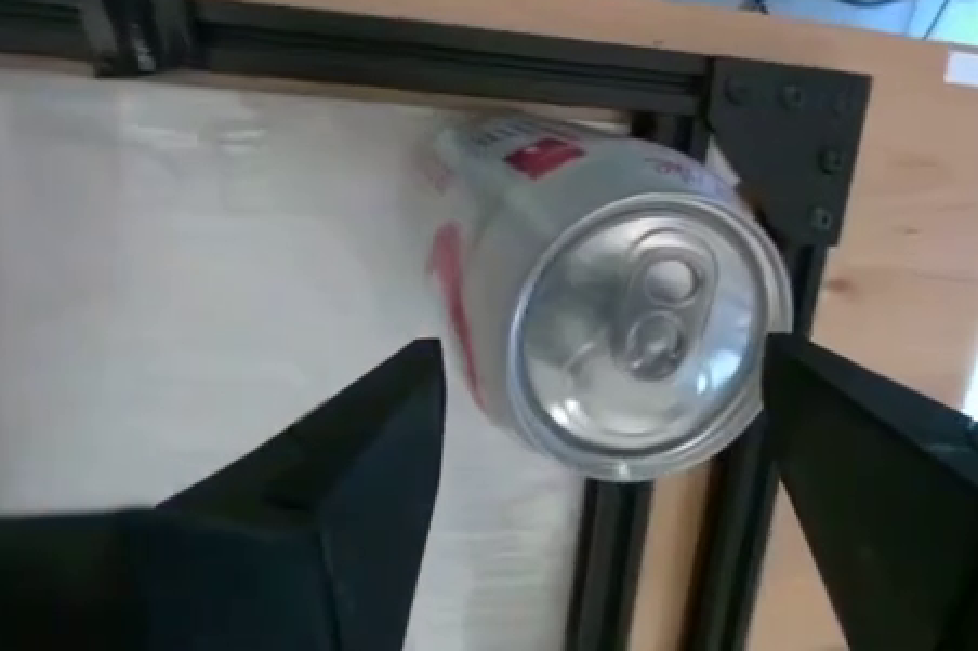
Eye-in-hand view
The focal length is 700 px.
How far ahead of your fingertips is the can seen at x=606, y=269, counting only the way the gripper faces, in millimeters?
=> 22 millimeters
